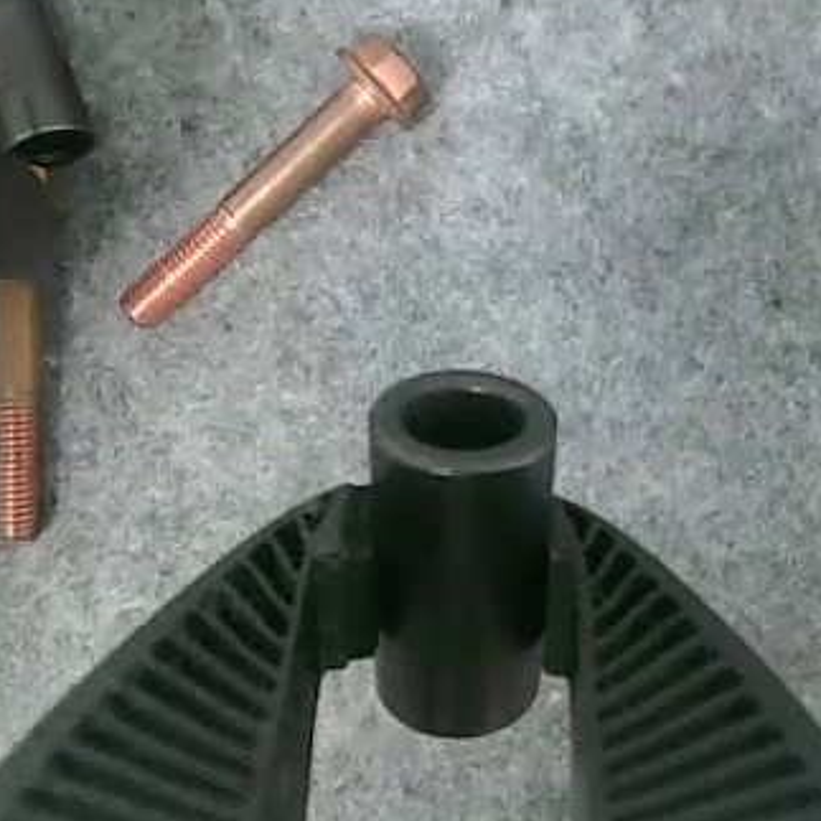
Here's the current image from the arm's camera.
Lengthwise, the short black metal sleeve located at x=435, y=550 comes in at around 4 cm.
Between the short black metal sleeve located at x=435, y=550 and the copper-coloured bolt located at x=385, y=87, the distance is 12 cm.
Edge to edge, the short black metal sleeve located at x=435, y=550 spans 2 cm.
